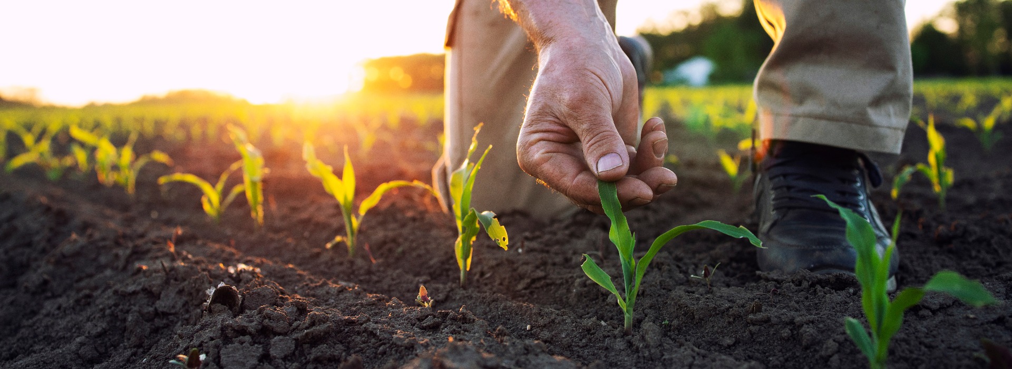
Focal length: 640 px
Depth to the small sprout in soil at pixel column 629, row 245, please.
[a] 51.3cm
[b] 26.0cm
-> a
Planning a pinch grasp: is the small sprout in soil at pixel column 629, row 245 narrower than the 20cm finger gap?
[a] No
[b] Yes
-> b
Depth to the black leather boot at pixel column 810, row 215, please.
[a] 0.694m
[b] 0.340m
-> a
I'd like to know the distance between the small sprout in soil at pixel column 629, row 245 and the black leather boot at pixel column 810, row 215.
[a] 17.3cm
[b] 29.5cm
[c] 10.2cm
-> b
